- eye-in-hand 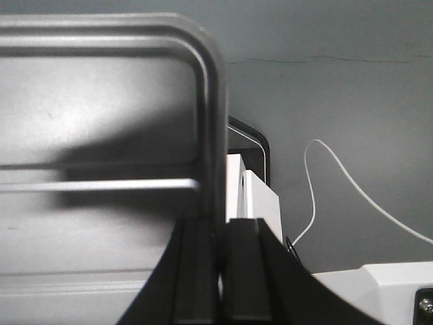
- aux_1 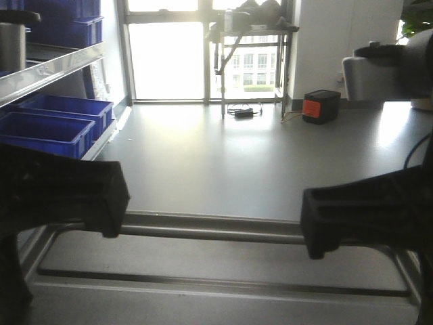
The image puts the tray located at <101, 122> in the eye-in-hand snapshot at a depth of 12.8 centimeters.
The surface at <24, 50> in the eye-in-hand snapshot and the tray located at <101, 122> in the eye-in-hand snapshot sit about 3.5 centimeters from each other.
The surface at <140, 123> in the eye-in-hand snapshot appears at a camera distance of 12.8 centimeters.
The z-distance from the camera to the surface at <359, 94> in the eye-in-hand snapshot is 91.3 centimeters.
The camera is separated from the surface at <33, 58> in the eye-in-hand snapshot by 11.9 centimeters.
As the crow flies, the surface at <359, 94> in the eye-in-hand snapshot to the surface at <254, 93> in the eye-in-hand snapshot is 28.4 centimeters.
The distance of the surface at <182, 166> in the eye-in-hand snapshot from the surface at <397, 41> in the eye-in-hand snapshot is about 100.3 centimeters.
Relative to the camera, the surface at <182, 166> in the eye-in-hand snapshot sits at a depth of 13.4 centimeters.
